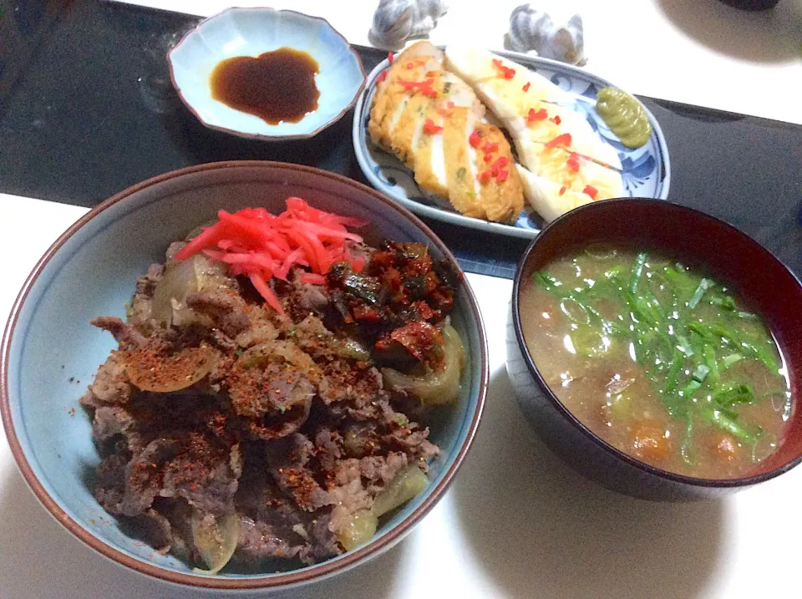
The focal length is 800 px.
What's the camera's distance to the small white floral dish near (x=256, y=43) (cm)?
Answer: 46.6
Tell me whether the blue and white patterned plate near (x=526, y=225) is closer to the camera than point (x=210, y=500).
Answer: no
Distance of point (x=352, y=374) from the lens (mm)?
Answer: 290
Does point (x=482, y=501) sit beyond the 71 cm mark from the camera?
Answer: no
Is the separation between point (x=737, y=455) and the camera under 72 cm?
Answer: yes
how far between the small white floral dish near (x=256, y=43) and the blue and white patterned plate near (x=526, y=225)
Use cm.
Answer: 19.4
